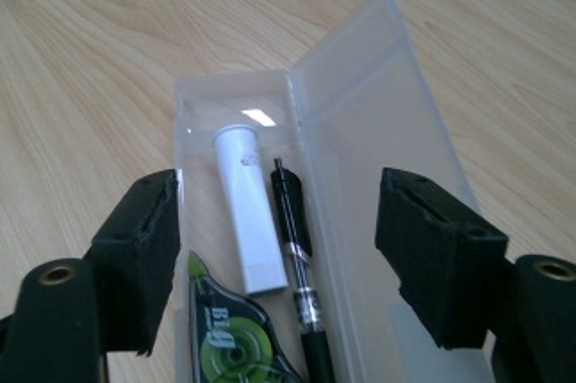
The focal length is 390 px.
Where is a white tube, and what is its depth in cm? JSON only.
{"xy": [263, 271], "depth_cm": 17.9}
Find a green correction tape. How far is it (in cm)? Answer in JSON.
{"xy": [239, 357], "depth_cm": 16.6}
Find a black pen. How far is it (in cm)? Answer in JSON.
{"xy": [286, 182], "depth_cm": 21.1}
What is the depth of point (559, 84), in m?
0.258
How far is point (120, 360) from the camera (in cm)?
18.0
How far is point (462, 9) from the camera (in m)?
0.296
